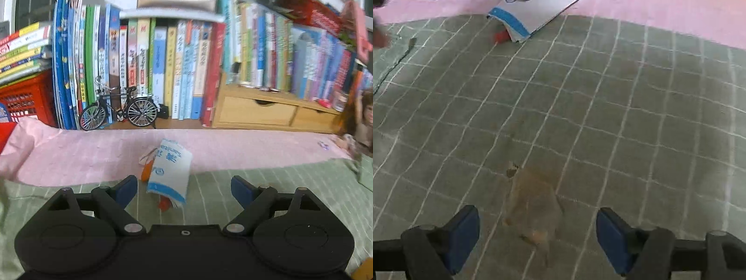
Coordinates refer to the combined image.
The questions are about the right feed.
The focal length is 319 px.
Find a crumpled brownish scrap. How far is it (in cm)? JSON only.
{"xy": [535, 205], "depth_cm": 20.8}
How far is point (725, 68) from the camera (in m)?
0.26
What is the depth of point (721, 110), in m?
0.23
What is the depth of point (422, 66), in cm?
31.5
